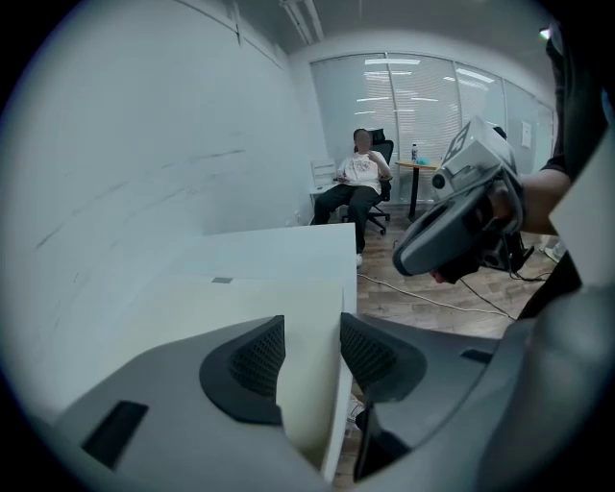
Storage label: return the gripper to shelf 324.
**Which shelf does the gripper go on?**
The gripper goes on shelf 324.

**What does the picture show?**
A gripper's two dark-padded jaws are at a white surface in an office, with a seated person in the background and someone's hand holding a grey device on the right.

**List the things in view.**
In view are gripper jaws, a white surface, a handheld grey device, a seated person, an office chair, a small table with a bottle, cables and glass panels with blinds.

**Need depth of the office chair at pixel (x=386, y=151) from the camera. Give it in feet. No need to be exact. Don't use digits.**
Four feet

